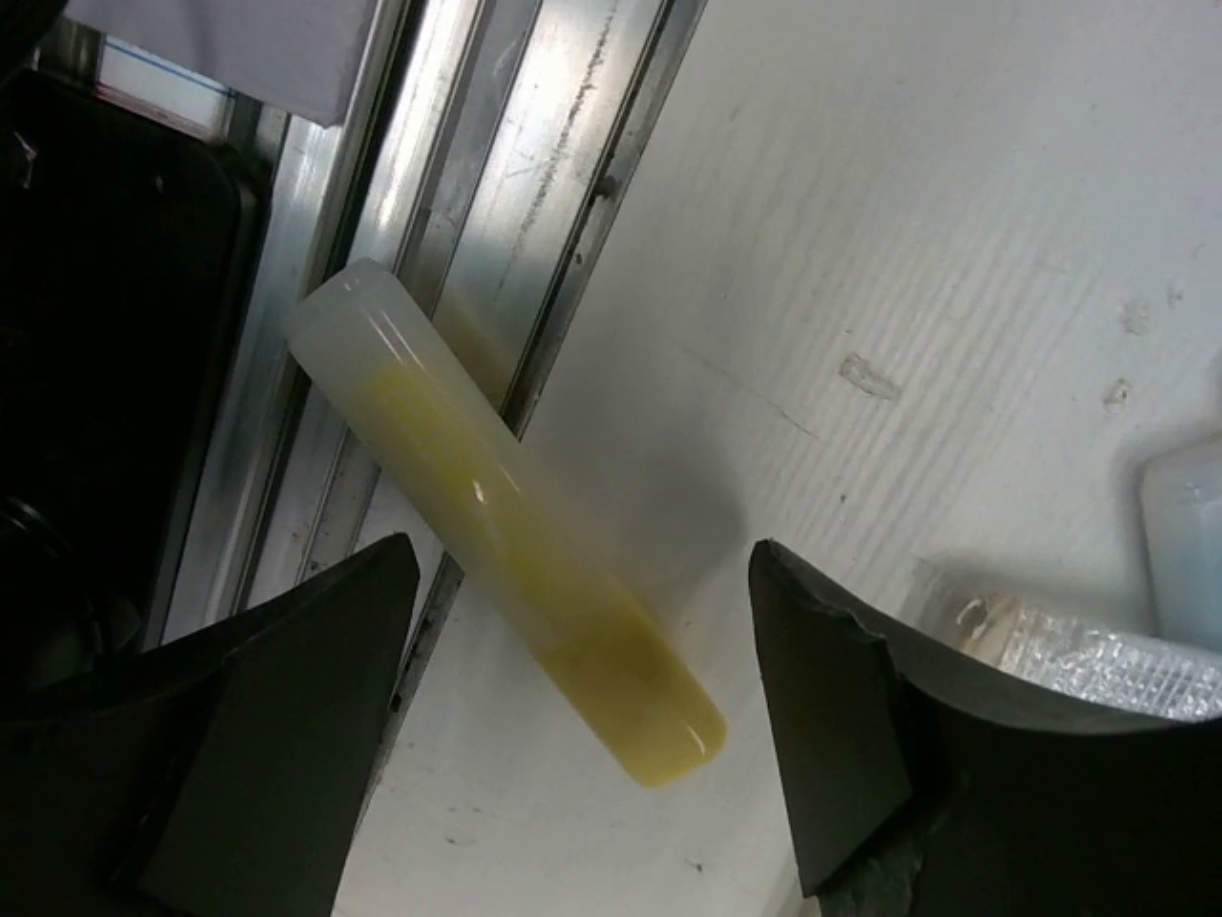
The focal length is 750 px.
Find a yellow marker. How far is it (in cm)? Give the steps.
Location: (506, 516)
Endpoints: (322, 287), (693, 770)
Apparent span = √((693 - 322)² + (770 - 287)²) = 609 px
Real span ≈ 11.5 cm
Distance from the camera = focal length · real span / apparent span = 750 · 11.5 / 609 = 14.2 cm
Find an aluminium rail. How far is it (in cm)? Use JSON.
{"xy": [554, 153], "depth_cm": 12.6}
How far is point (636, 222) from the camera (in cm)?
13.0
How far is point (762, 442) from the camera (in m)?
0.147
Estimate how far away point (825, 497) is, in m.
0.152
